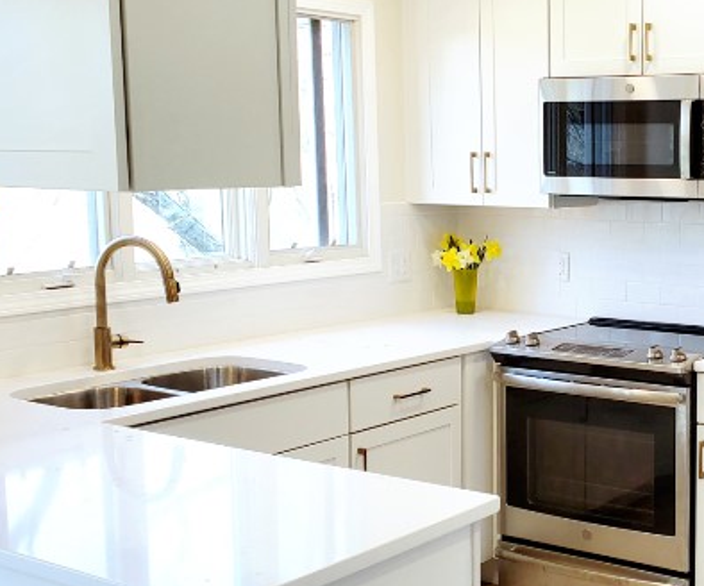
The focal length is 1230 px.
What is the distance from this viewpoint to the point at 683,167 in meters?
3.87

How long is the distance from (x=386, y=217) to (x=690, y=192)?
1201 millimetres

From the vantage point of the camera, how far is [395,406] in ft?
12.1

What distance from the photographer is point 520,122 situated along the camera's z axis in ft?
14.2

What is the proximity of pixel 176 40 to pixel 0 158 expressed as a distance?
0.40 metres

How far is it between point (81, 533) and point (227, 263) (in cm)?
223

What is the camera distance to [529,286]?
4.72m

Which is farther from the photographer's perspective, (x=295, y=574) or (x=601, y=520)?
(x=601, y=520)

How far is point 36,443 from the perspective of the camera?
101 inches

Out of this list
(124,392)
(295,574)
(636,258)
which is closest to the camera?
(295,574)

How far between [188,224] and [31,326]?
76 centimetres

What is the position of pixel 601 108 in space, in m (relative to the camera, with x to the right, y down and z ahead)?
(0.82, -0.61, 4.05)

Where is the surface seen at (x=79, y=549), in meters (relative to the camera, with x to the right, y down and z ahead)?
(-0.41, 0.39, 1.87)

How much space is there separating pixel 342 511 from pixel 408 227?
109 inches

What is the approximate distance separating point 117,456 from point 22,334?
1.15m

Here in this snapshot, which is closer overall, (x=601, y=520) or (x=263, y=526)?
(x=263, y=526)

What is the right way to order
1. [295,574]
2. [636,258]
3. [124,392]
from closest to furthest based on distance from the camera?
[295,574], [124,392], [636,258]

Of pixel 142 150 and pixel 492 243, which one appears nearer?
pixel 142 150

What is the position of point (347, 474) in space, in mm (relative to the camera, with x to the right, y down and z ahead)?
(-8, 332, 2250)

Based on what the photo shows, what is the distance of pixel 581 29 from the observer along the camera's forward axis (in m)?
4.13

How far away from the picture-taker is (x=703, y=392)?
3.67 m

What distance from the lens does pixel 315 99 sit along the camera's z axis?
14.6 feet

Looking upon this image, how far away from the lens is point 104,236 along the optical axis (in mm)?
3783
